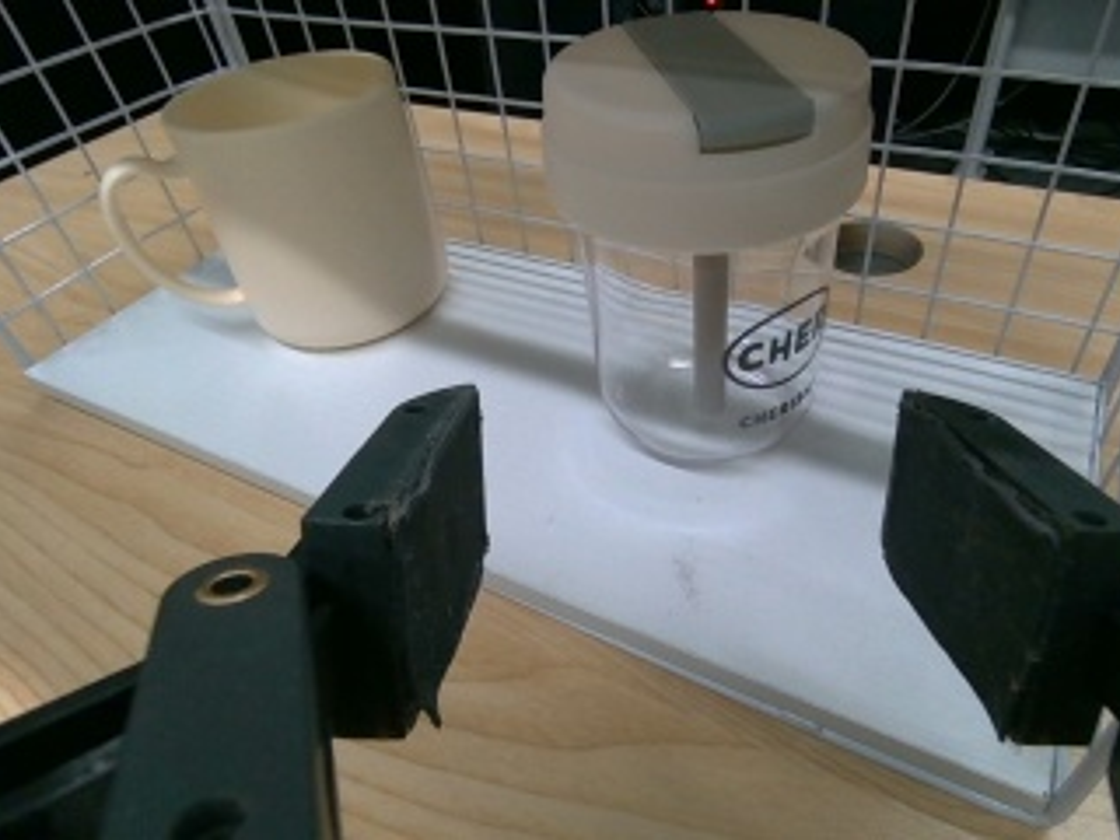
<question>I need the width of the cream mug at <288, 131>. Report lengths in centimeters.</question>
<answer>That'd be about 10.9 centimeters.</answer>
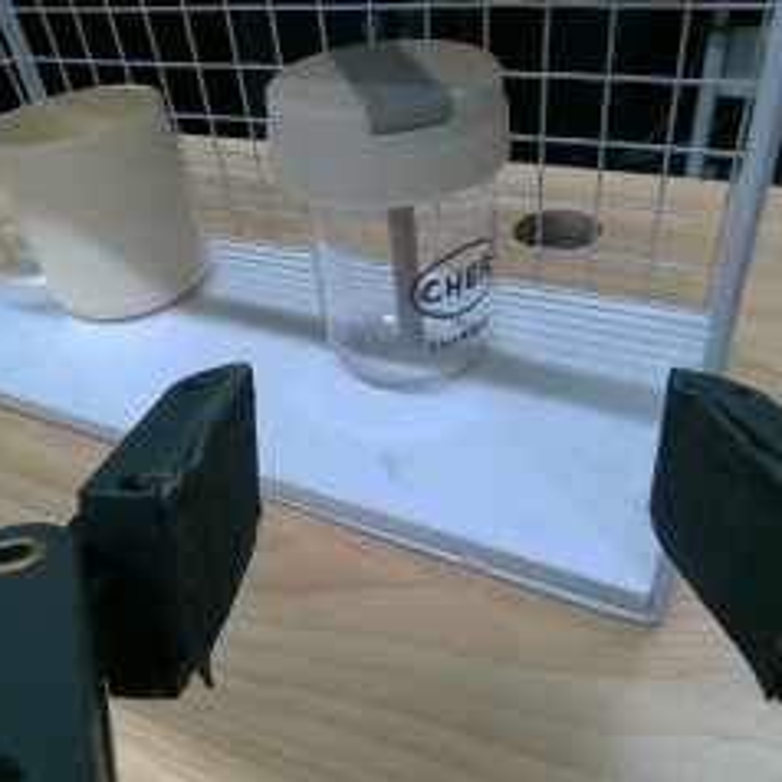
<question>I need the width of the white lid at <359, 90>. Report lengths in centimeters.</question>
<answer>That'd be about 7.7 centimeters.</answer>
